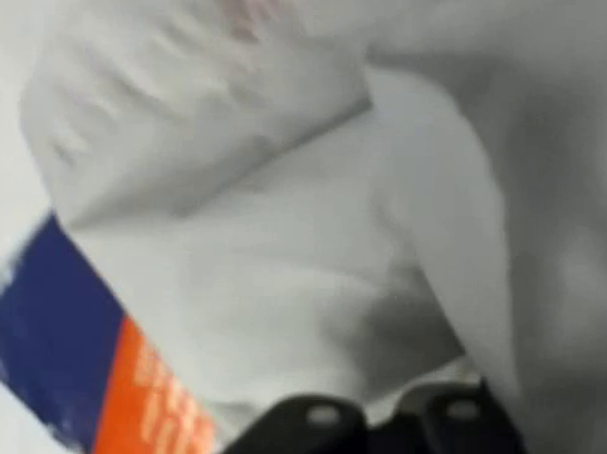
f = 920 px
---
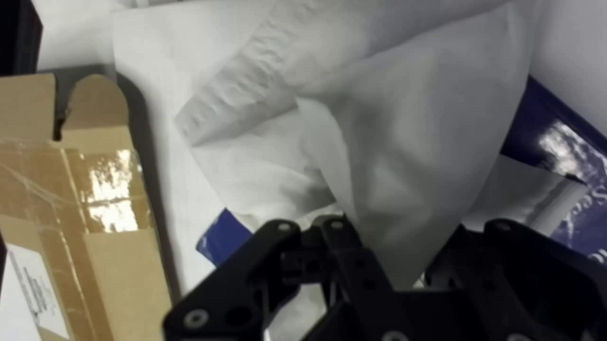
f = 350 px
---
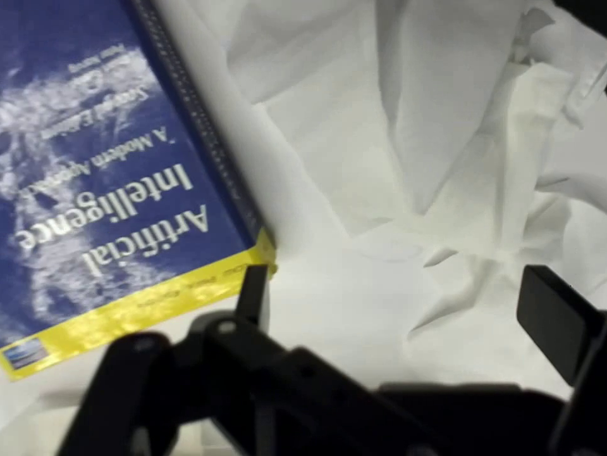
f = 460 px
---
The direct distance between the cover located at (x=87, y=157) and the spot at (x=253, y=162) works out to 95 millimeters.
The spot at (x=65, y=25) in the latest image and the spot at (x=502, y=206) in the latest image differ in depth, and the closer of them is the spot at (x=65, y=25) in the latest image.
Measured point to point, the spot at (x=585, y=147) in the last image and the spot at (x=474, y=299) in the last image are 122 millimeters apart.
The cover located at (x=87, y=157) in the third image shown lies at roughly 250 millimeters from the camera.
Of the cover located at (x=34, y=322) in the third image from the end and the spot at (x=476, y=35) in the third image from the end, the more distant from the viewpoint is the cover located at (x=34, y=322) in the third image from the end.
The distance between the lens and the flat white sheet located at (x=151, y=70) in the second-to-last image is 187 millimeters.
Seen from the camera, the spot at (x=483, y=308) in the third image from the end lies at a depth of 132 millimeters.
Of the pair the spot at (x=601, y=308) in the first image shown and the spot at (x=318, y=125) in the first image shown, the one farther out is the spot at (x=318, y=125) in the first image shown.
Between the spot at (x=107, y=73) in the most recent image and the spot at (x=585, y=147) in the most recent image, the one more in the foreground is the spot at (x=107, y=73) in the most recent image.
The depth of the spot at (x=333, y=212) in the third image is 303 millimeters.
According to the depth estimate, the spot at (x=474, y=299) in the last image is 321 millimeters from the camera.
